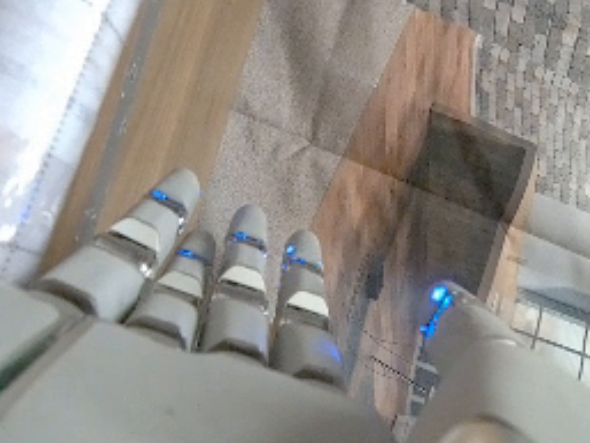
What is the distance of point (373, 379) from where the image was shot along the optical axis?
494 millimetres

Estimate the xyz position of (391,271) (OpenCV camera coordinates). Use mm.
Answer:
(99, 47, 505)

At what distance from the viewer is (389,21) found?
1.726 feet

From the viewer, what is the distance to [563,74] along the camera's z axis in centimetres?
53.0

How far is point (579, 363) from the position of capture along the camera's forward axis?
0.501 m

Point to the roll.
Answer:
[21, 79]

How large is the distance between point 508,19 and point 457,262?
0.249 meters

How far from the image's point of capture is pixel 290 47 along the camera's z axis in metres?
0.511

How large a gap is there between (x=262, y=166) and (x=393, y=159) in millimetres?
134

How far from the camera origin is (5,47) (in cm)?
10.5

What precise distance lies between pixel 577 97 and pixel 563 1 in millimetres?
97

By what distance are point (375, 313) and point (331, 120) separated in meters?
0.185

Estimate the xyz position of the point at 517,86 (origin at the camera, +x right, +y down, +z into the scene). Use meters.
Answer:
(0.240, -0.134, 0.529)

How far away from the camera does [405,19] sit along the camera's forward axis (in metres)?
0.529

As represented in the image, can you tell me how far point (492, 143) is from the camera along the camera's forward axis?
20.48 inches
